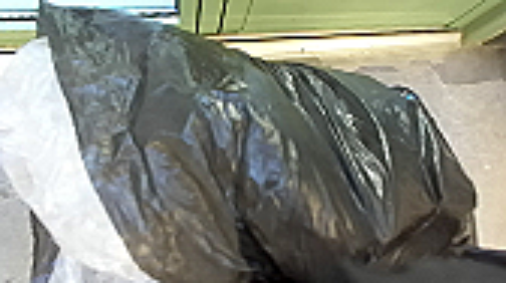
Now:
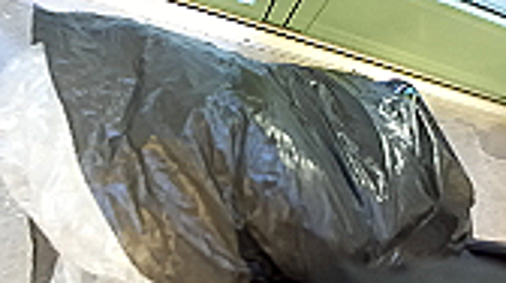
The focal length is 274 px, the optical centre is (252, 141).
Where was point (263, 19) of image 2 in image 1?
[197, 28]
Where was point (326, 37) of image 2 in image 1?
[265, 28]
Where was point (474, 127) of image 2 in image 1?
[430, 64]
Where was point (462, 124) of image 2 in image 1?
[417, 65]
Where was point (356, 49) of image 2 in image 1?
[298, 30]
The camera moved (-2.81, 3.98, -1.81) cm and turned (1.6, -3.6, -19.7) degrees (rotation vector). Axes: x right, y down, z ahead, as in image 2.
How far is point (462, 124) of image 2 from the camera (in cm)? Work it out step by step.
Match in image 1: (417, 65)
Lens distortion: small
Corrected for the turn = (417, 65) rotated by (-1.6, 3.6, 19.7) degrees = (456, 135)
Disparity in y = 135 - 124 = 11 px
Pixels from centre = 135 - 141 = -6 px
Depth = (focal length * move down - pixels from centre * move ahead) / disparity = (274 * 3.98 - (-6) * (-1.81)) / 11 = (1090.52 - 10.86) / 11 = 1079.66 / 11 = 98.2 cm
